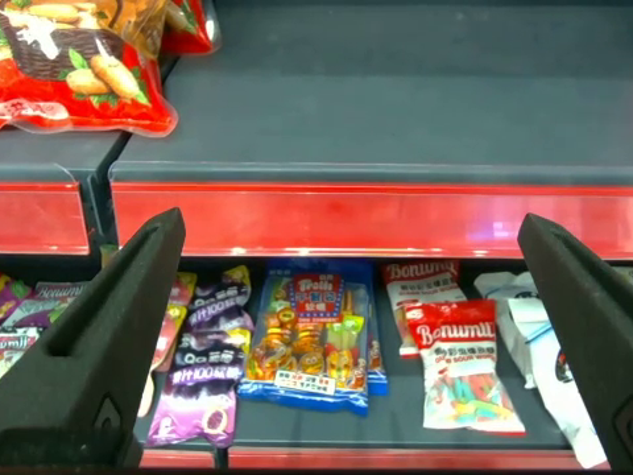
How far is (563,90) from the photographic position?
0.996 ft

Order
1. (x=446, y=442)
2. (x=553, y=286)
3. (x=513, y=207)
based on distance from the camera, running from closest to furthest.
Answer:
(x=553, y=286) < (x=513, y=207) < (x=446, y=442)

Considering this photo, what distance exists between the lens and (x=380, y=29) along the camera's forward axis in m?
0.389

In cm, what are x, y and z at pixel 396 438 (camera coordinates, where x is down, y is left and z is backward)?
(23.5, -9.3, -49.5)

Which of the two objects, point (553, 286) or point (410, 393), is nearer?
point (553, 286)

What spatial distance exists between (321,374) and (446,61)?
1.227ft

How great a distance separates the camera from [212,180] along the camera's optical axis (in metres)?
0.221

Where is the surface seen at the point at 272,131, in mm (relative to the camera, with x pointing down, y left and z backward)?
(-63, 26, -256)

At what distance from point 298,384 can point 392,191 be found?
1.206 feet

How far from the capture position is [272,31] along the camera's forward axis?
1.261ft

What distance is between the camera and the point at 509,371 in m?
0.546

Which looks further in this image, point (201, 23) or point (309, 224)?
point (201, 23)

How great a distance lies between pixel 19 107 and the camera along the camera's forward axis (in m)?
0.248

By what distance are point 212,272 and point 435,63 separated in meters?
0.445

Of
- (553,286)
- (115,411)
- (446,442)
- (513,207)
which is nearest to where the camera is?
(115,411)

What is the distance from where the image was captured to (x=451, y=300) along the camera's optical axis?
603 mm

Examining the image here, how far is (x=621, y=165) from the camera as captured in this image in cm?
23.2

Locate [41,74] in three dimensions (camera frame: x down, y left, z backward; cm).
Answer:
(-9.3, 15.7, -24.5)

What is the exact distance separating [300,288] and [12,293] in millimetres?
446

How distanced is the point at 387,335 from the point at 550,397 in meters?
0.209

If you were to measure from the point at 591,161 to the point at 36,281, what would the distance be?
75.4cm

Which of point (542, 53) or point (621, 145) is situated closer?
point (621, 145)

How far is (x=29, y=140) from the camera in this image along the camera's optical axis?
243 millimetres
